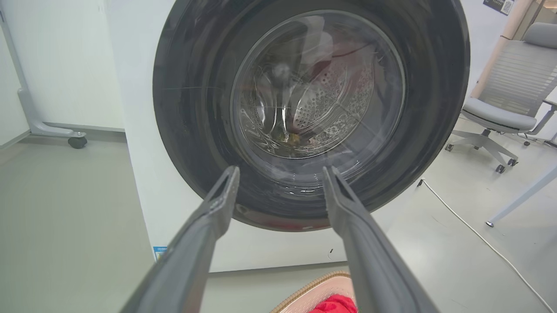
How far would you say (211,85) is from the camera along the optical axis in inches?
11.91

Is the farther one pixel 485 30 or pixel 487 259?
pixel 487 259

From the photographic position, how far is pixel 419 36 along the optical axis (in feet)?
0.993

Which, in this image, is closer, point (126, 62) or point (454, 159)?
point (126, 62)

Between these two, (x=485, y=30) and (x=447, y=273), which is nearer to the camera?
(x=485, y=30)

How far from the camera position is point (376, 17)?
0.948ft

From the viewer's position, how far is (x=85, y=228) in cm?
58.0

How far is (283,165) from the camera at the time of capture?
43.6 cm

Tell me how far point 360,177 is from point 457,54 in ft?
0.849

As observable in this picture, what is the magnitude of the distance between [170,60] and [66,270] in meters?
0.583

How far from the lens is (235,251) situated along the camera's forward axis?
53.6cm

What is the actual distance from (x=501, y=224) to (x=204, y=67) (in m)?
1.621

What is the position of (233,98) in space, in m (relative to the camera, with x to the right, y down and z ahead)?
(-0.073, -0.109, 0.335)

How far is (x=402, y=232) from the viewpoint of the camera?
2.973 ft

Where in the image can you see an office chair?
(505, 108)

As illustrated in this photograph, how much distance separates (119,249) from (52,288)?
0.487 ft

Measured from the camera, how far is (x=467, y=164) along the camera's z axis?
178.0 cm

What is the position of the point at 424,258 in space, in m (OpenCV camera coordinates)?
(0.562, 0.356, 0.802)
